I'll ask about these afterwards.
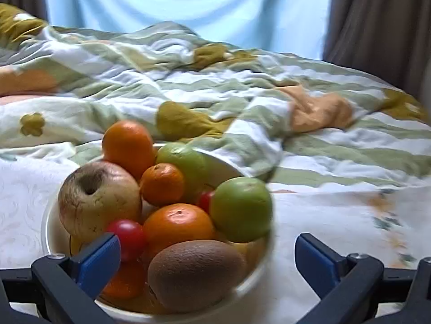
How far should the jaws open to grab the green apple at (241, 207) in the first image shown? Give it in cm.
4.9 cm
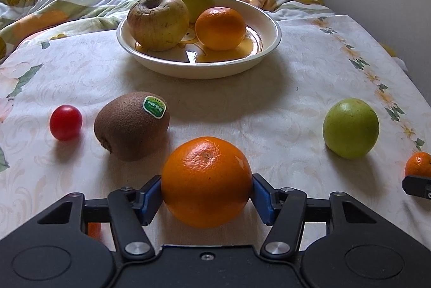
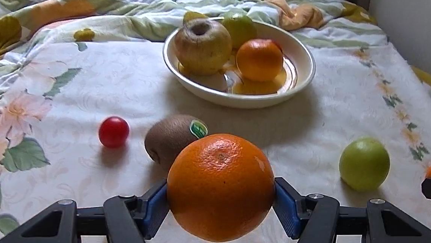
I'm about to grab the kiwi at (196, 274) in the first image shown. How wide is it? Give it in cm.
6.2 cm
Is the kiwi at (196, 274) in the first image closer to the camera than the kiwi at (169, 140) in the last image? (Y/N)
Y
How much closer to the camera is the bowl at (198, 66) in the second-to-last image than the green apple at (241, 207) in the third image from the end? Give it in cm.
4.8 cm
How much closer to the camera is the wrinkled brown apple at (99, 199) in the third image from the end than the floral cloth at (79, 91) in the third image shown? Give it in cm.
8.4 cm
